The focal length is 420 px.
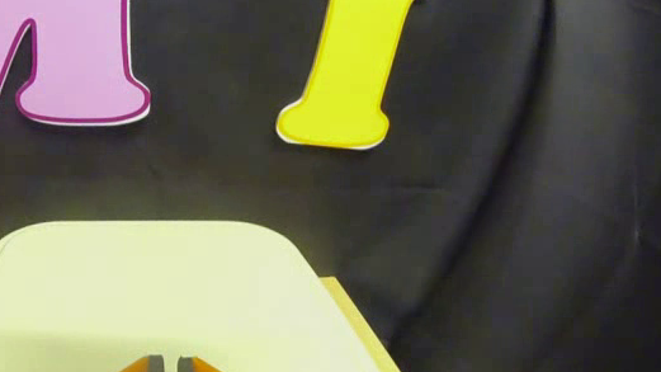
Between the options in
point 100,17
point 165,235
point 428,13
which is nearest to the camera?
point 165,235

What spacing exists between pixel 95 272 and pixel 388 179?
1.469 ft

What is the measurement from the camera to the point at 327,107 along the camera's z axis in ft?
1.581

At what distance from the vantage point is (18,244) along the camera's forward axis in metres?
0.195

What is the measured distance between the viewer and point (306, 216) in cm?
56.6

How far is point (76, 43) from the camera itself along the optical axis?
0.325 metres

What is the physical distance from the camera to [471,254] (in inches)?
26.77

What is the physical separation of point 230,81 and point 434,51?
0.274 m

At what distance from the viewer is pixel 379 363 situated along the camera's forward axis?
0.537 meters

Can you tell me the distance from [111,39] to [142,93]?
7.4 centimetres

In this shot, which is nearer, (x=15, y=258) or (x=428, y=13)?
(x=15, y=258)

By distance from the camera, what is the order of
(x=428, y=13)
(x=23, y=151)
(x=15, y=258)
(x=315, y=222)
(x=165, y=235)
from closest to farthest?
(x=15, y=258), (x=165, y=235), (x=23, y=151), (x=428, y=13), (x=315, y=222)

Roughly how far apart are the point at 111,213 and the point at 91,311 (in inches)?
12.75

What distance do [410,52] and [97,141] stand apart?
398 mm

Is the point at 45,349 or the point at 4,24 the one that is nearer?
the point at 45,349

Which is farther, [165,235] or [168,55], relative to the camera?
[168,55]

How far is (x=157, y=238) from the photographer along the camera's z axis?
0.816 ft

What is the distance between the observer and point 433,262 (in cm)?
71.6

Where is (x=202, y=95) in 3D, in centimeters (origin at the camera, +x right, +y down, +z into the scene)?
(-13.3, -11.2, 41.5)

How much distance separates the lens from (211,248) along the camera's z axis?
0.252 metres

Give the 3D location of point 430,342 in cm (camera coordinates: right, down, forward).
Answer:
(21.5, 31.9, 71.4)

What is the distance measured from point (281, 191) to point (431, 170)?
0.782ft

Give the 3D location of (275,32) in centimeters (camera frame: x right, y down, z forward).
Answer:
(-4.7, -18.6, 41.0)
